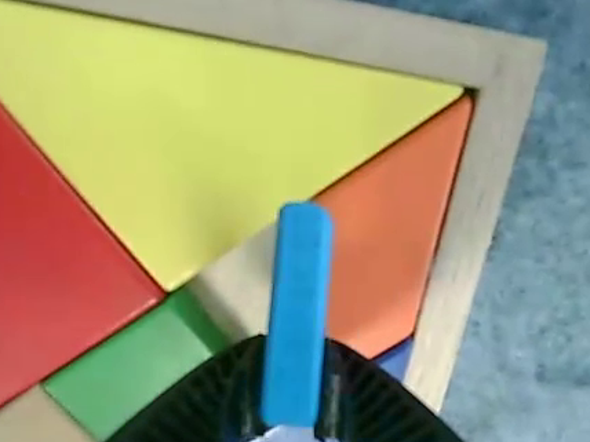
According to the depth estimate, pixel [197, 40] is 0.110 meters from the camera.
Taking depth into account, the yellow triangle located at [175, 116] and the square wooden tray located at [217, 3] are 0.021 meters apart.
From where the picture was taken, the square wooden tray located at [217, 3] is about 0.108 meters away.
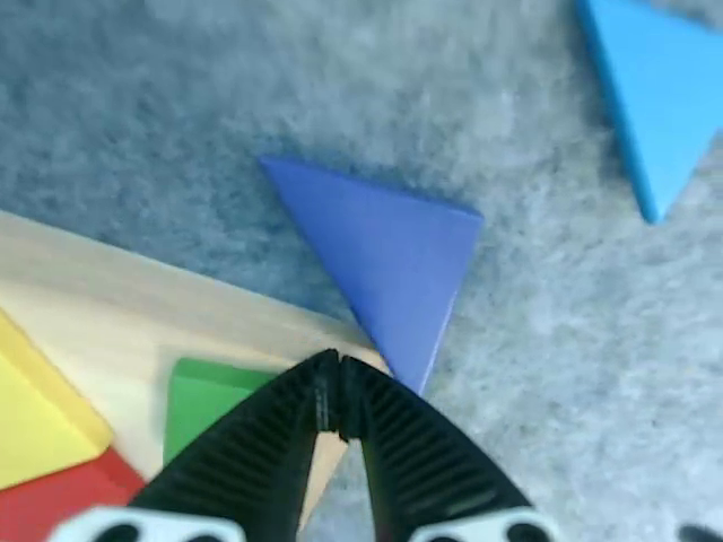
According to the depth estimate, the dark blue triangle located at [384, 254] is 0.107 meters from the camera.
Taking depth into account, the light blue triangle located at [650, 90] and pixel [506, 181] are 0.030 meters apart.
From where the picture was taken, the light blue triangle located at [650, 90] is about 0.092 meters away.
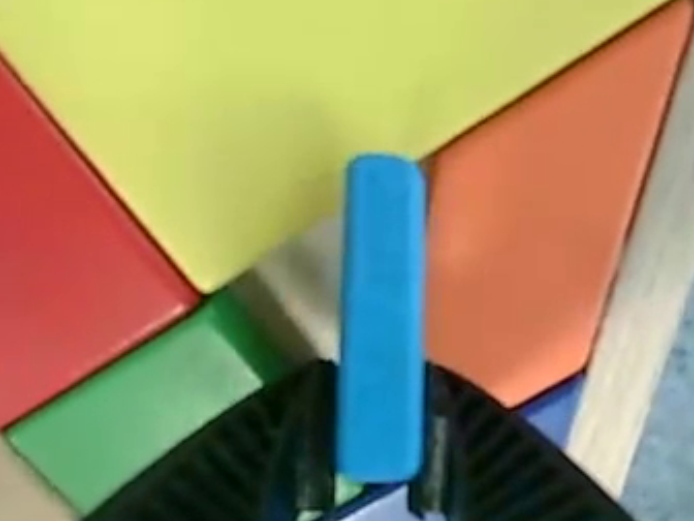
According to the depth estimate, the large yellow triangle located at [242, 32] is 0.106 meters from the camera.
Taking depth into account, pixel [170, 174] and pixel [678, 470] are 0.086 meters apart.
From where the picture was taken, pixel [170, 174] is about 0.113 meters away.
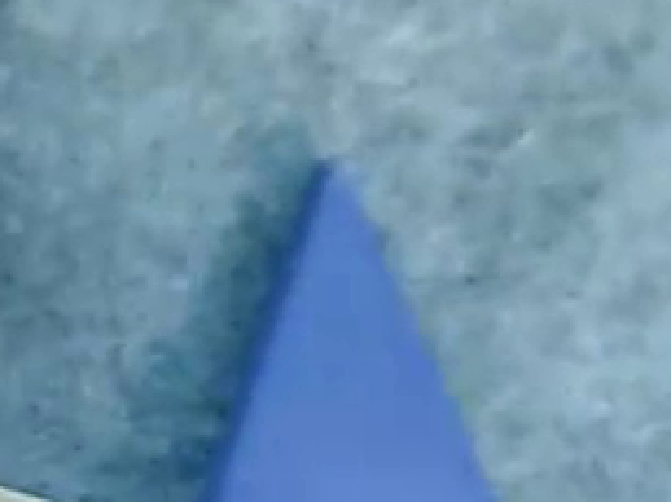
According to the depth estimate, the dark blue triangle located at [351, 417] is 0.126 meters from the camera.
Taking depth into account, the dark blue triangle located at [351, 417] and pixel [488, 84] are 0.038 meters apart.
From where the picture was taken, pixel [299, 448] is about 0.126 meters away.
